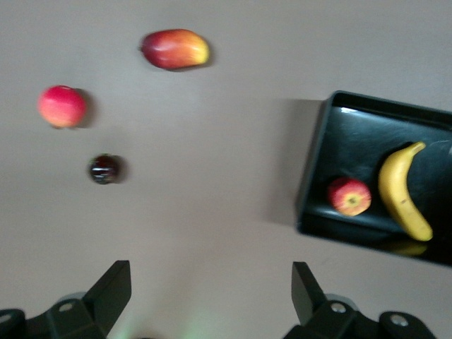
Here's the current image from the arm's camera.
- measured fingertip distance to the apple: 15.2 inches
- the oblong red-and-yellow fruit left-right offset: 3.2 inches to the left
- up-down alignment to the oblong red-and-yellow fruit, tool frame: 9.7 inches up
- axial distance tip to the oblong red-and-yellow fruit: 12.9 inches
